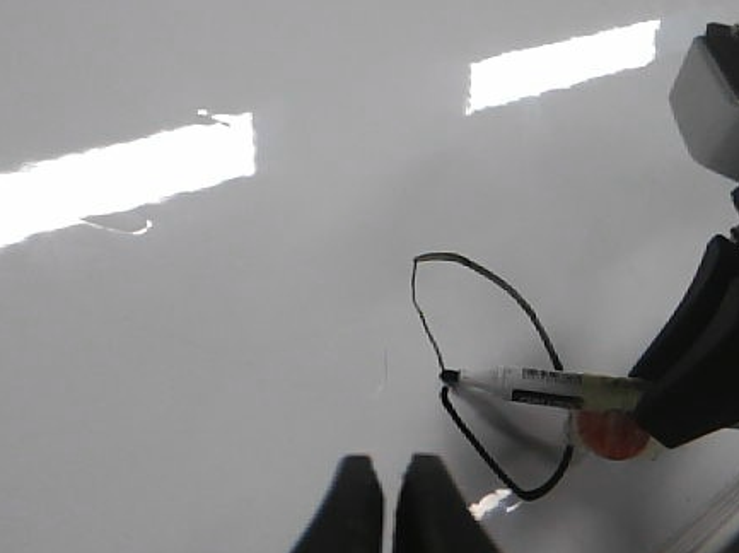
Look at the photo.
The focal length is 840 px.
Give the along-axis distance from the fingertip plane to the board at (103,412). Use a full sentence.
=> The remaining forward travel before the fingers are even with the board at (103,412) is 0.149 metres.
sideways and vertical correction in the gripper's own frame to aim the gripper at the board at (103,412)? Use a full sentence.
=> The sideways and vertical offset from the gripper's axis to the board at (103,412) is 0.093 metres to the left and 0.068 metres down.
